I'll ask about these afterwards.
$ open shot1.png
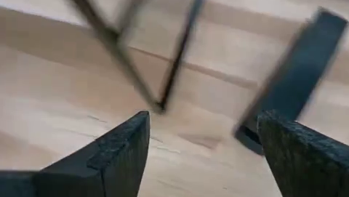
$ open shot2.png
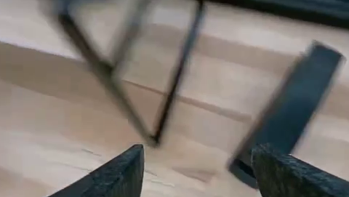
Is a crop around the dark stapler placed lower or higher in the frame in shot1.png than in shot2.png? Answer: higher
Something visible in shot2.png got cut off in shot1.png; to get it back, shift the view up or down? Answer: up
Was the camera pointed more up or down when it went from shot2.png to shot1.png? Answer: down
